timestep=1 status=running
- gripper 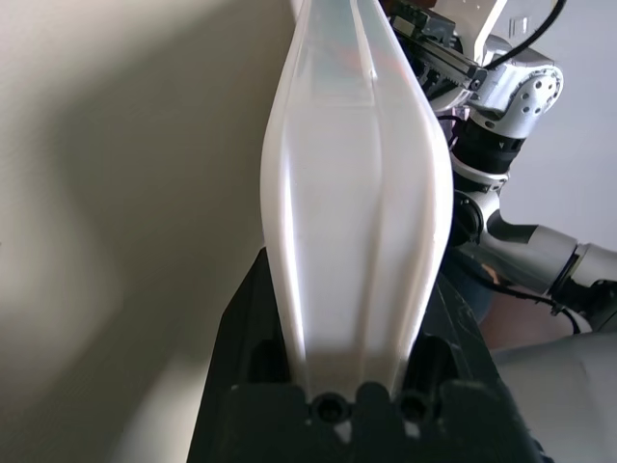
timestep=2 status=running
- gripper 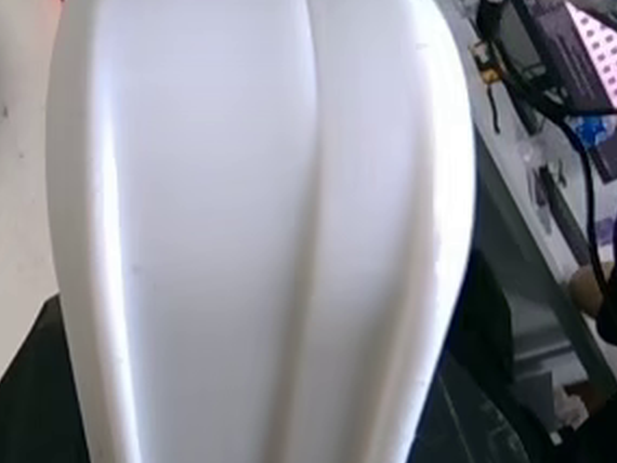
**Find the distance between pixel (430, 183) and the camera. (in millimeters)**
75

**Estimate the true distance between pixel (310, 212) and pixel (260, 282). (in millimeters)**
7

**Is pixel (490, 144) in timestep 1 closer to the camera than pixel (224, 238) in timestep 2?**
no

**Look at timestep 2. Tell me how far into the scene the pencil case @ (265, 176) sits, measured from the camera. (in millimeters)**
73

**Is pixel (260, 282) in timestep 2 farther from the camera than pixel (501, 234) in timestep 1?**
no

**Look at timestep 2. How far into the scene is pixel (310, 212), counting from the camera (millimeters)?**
74

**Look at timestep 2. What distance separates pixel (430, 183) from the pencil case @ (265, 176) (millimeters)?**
14

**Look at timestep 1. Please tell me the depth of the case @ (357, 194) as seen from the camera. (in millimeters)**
71

